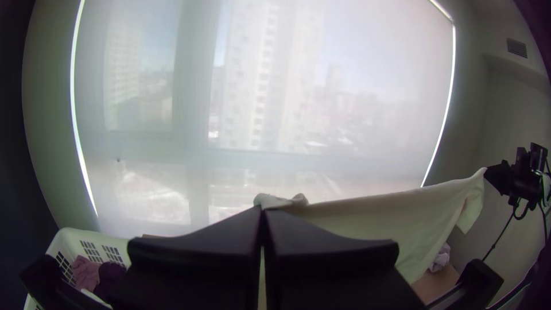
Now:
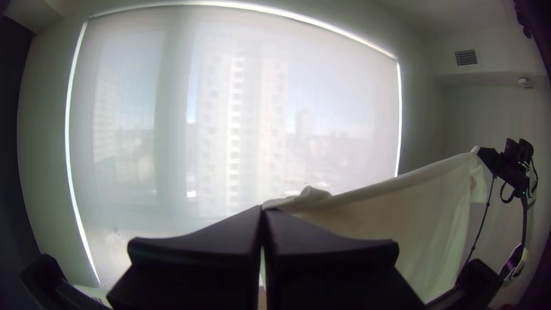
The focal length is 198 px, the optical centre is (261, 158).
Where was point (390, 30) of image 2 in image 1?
out of view
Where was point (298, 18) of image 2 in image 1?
out of view
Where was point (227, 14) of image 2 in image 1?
out of view
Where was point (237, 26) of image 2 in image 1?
out of view
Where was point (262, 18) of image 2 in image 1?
out of view
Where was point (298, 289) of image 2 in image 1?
on the gripper
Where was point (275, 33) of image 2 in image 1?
out of view
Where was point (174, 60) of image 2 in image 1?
out of view
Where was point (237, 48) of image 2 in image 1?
out of view
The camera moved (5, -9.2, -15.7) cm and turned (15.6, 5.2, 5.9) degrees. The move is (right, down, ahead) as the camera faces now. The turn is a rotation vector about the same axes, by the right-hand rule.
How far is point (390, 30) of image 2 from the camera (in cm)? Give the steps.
In image 1: out of view, so can't triangulate
Depth ≈ 91.2 cm
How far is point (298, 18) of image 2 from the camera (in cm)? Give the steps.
In image 1: out of view, so can't triangulate
Depth ≈ 79.1 cm
